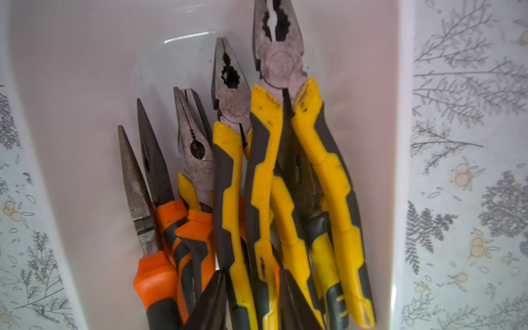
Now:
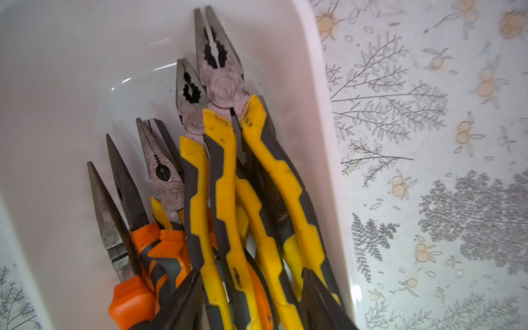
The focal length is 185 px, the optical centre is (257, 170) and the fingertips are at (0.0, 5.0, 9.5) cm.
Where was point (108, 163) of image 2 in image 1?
[137, 130]
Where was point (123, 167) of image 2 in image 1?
[152, 136]
